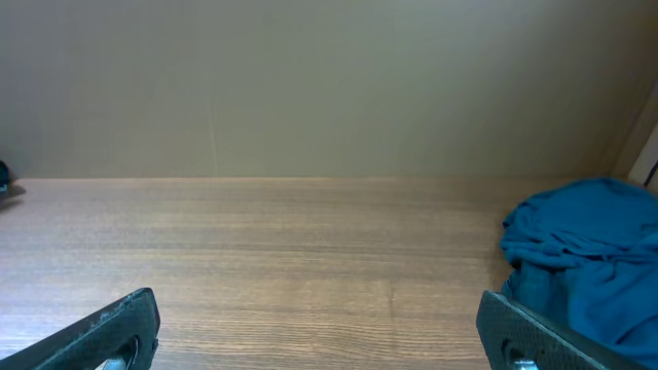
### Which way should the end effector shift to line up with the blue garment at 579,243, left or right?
right

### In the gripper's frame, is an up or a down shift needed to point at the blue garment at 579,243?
down

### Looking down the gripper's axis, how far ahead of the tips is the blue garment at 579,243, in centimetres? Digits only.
21.7

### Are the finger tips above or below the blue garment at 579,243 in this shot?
below

